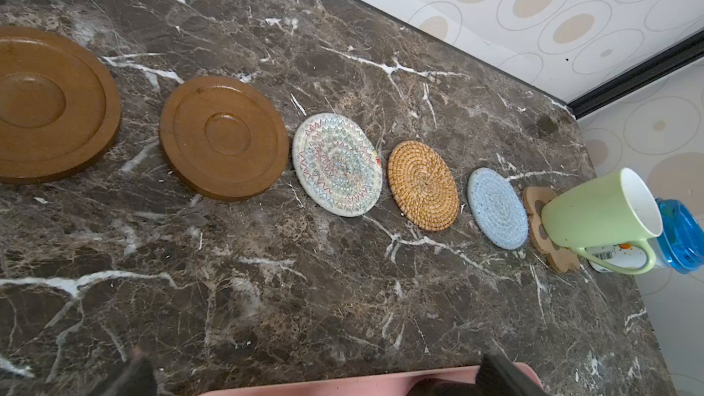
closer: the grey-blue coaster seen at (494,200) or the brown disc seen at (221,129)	the brown disc
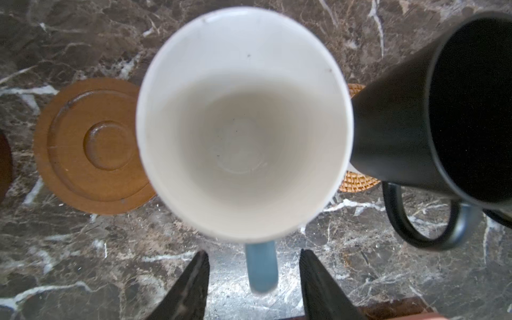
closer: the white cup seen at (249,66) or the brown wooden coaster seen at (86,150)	the white cup
